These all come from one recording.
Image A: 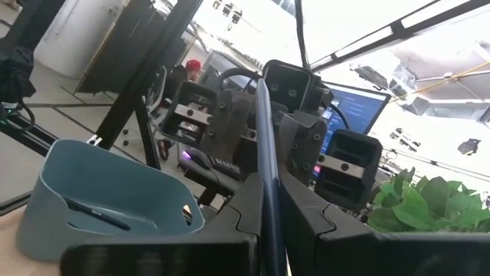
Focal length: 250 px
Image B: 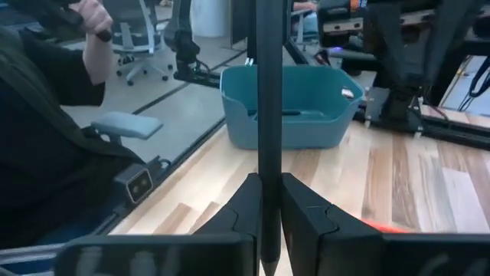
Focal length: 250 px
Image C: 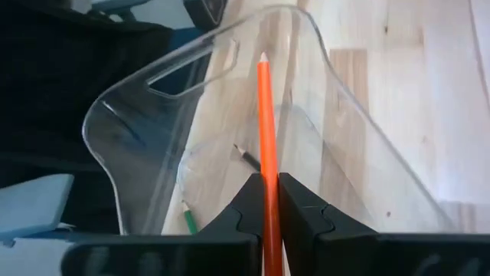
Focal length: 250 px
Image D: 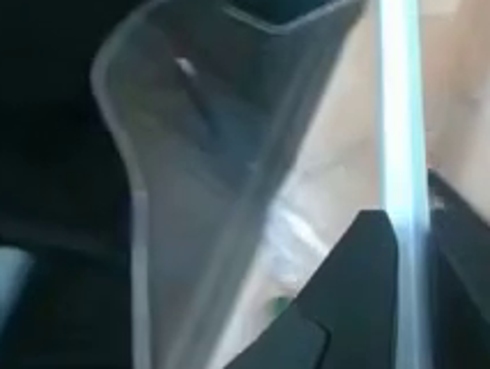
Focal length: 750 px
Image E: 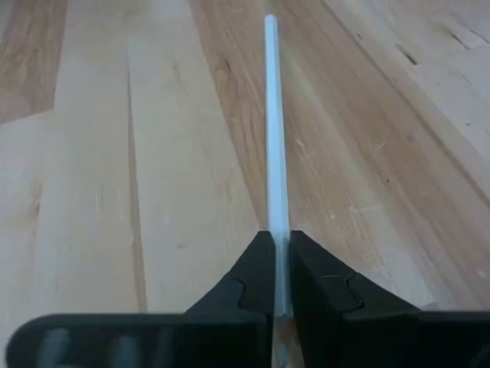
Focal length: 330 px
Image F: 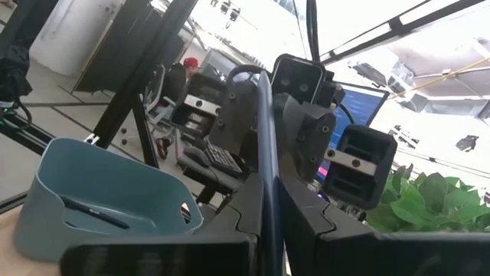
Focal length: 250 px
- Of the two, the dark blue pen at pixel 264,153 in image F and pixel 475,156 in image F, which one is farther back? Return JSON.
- {"value": "pixel 475,156 in image F"}
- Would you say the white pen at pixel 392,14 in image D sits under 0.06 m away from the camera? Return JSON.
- {"value": false}
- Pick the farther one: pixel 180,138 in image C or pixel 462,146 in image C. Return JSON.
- {"value": "pixel 180,138 in image C"}
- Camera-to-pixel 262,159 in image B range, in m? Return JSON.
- {"value_m": 0.10}
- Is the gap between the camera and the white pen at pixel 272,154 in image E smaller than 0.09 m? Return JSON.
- {"value": false}
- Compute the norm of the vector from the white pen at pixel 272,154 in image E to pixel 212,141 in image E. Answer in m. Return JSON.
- {"value_m": 0.03}
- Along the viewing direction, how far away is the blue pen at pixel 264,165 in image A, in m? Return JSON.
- {"value_m": 0.11}
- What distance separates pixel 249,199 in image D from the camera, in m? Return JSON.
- {"value_m": 0.34}
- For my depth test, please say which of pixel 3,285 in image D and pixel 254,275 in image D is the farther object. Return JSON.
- {"value": "pixel 3,285 in image D"}
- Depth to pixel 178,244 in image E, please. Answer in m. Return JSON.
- {"value_m": 0.12}
